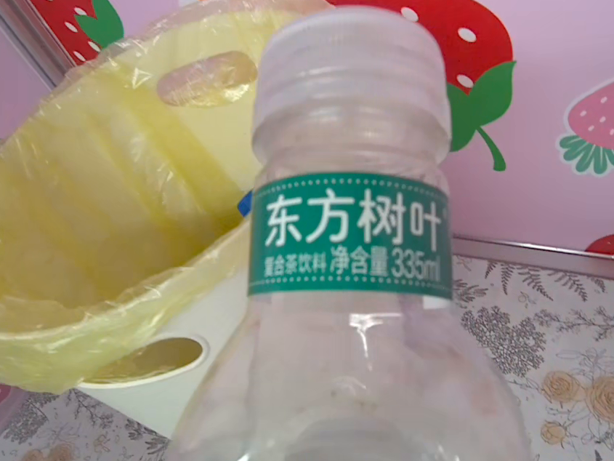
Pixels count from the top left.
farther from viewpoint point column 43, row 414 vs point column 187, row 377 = Point column 43, row 414
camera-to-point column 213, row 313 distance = 9.1 inches
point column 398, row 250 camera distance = 2.9 inches
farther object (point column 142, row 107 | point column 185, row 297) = Point column 142, row 107
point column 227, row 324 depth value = 9.4 inches
